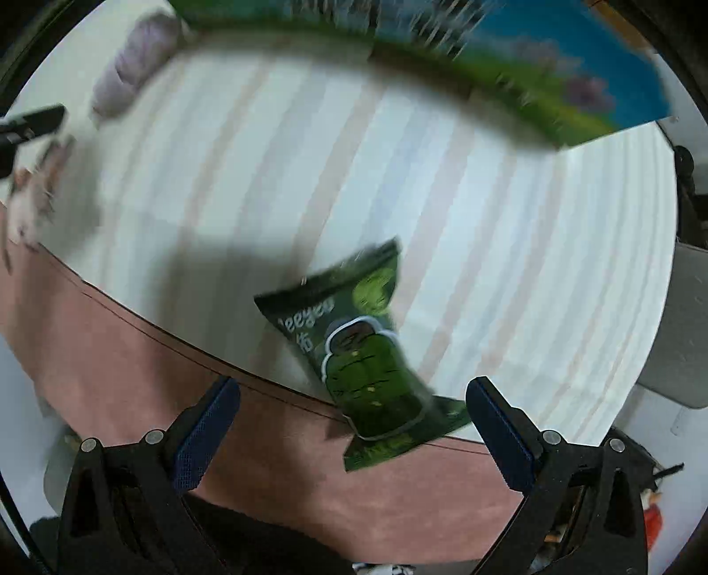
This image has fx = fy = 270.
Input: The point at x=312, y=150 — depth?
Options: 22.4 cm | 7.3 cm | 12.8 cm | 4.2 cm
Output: 12.8 cm
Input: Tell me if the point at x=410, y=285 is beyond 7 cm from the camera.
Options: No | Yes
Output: Yes
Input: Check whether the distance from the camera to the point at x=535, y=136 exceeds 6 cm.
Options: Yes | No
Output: Yes
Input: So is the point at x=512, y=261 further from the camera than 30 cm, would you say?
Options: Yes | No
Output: No
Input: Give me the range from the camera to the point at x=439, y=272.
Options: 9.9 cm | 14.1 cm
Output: 14.1 cm
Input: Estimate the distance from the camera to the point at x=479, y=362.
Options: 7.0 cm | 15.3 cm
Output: 15.3 cm
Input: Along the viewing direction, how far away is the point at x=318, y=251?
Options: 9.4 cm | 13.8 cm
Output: 13.8 cm
